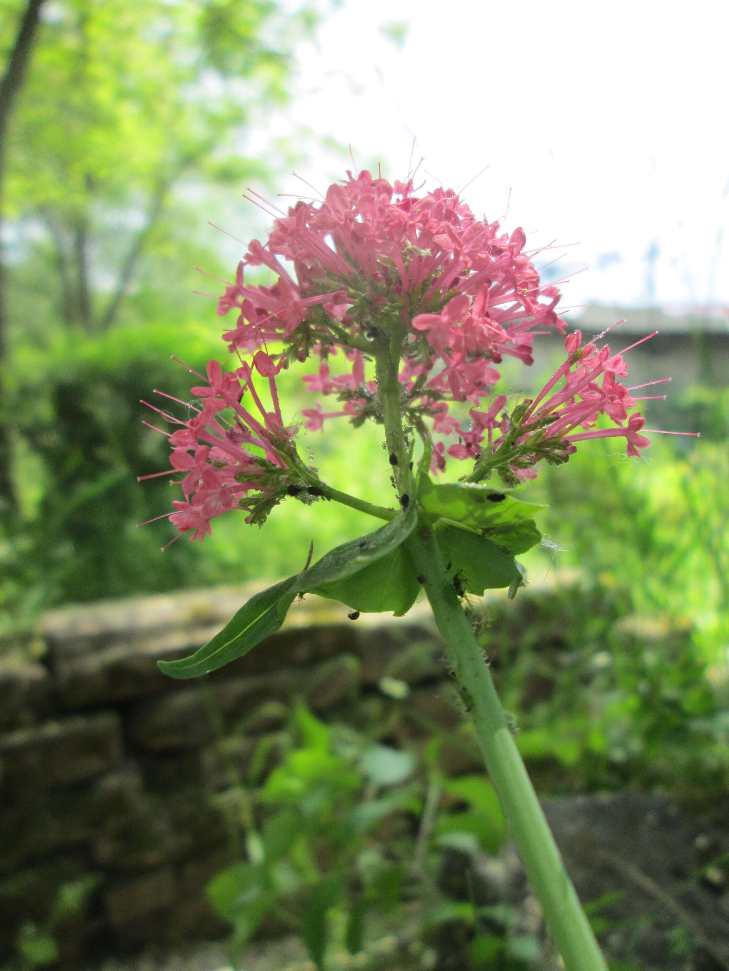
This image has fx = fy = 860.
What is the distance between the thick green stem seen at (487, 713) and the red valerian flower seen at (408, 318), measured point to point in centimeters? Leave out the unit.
6.5

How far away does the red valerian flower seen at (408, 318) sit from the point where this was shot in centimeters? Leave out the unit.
14.2

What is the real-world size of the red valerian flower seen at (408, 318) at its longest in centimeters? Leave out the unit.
8.2

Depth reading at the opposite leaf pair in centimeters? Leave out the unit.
14.0

